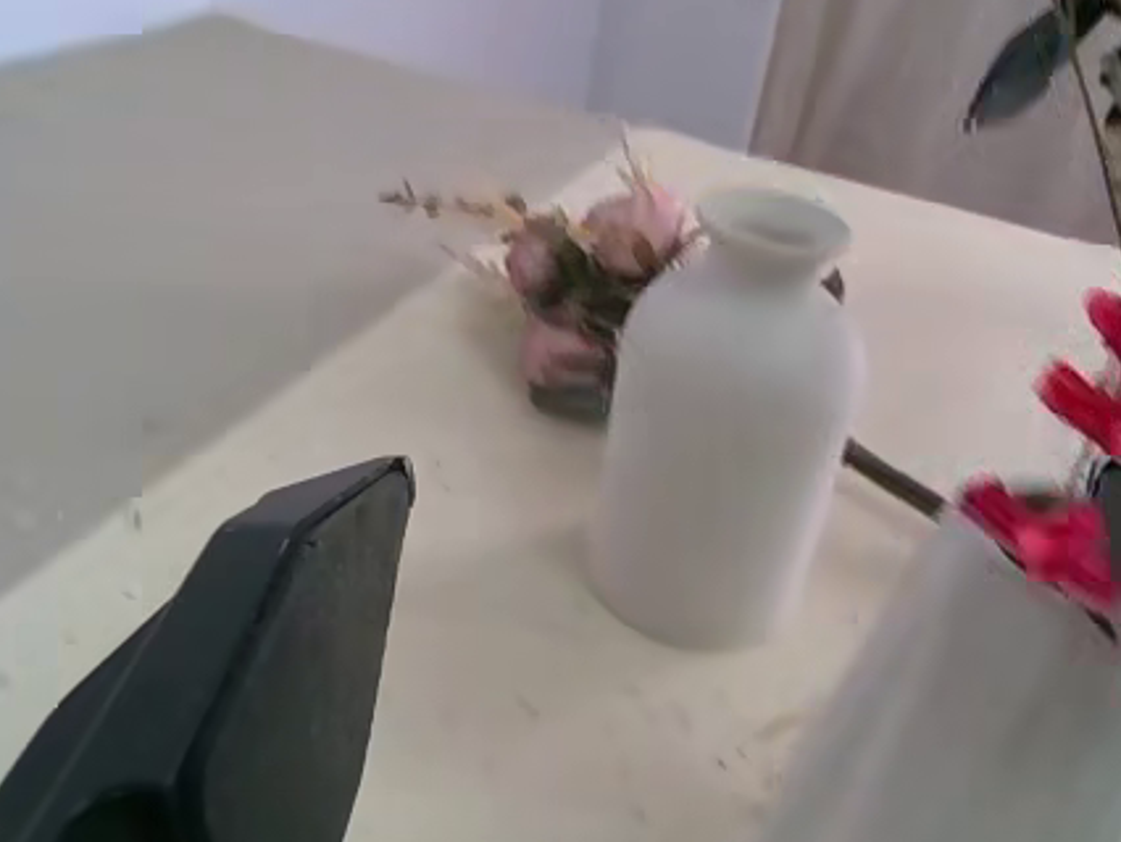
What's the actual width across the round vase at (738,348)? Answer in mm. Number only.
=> 71
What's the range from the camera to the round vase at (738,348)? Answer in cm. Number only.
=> 28.9
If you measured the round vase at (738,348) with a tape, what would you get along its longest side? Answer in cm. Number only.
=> 14.7
